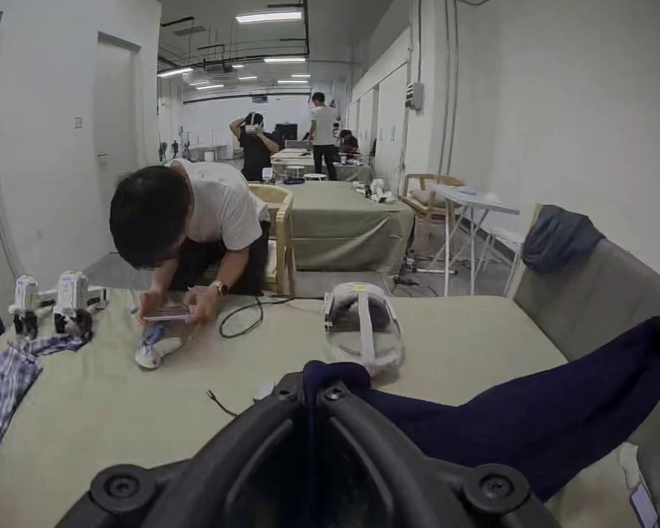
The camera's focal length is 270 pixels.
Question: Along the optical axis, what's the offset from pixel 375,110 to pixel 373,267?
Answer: -334 cm

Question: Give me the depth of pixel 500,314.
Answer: 82 cm

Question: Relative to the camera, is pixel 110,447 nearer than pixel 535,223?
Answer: Yep

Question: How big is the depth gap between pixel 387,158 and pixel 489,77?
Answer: 251 cm

